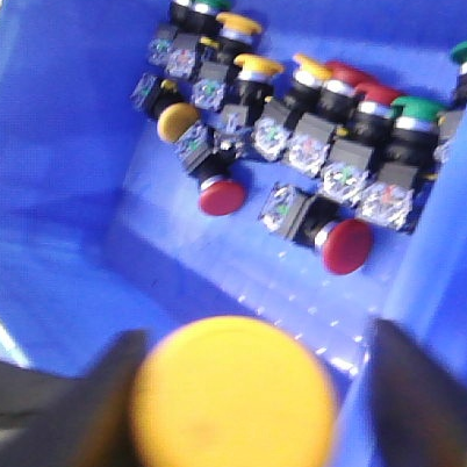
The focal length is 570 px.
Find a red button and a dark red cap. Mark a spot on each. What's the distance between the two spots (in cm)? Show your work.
Red button: pixel (349, 244), depth ≈ 36.1 cm
Dark red cap: pixel (380, 93), depth ≈ 33.5 cm
Offset in the image plane ≈ 9.1 cm
Depth offset = 36.1 - 33.5 = 2.6 cm
Total distance = √(offset in the image plane² + depth offset²) = √(9.1² + 2.6²) = 9.5 cm
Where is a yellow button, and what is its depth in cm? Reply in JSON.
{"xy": [235, 409], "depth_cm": 9.3}
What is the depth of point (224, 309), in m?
0.439
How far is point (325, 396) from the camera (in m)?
0.097
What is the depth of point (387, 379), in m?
0.098
